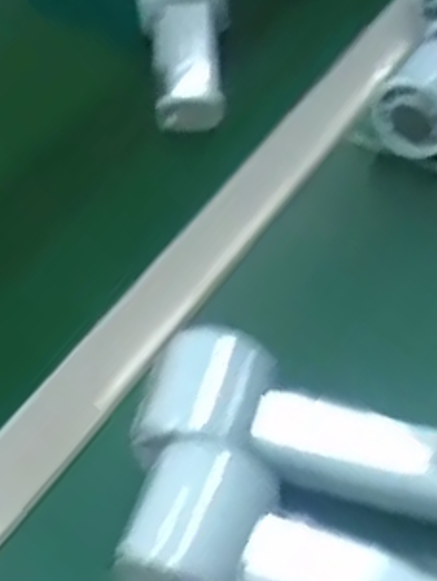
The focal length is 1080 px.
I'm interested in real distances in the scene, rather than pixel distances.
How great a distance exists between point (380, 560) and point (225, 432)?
8.4cm

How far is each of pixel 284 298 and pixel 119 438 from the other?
25.4 centimetres

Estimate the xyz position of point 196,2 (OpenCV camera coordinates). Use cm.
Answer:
(-1.6, -20.3, 74.7)

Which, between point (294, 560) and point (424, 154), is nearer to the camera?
point (294, 560)

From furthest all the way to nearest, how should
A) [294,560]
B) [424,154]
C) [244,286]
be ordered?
[244,286] > [424,154] > [294,560]

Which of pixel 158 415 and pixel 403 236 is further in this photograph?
pixel 403 236

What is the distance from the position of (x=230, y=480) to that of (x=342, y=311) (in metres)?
0.272

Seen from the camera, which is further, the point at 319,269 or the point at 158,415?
the point at 319,269

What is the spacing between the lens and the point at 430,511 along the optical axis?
0.491 meters

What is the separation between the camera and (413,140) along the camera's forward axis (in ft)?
2.200

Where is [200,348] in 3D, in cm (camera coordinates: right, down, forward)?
(-0.8, 2.6, 51.1)

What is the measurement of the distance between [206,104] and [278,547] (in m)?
0.336

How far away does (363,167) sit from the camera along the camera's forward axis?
2.278 feet

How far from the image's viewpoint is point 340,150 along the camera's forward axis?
69.8 centimetres

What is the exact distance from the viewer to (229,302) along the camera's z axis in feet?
2.438

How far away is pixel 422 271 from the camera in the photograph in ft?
2.285

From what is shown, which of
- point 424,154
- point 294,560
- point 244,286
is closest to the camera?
point 294,560

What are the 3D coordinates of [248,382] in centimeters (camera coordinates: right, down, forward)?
(1.4, 4.1, 49.8)

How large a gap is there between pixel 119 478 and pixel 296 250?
0.272 metres

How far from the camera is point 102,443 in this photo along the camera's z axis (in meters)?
0.501

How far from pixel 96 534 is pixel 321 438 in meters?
0.108

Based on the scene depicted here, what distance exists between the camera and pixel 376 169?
691 millimetres

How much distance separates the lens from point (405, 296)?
2.313ft
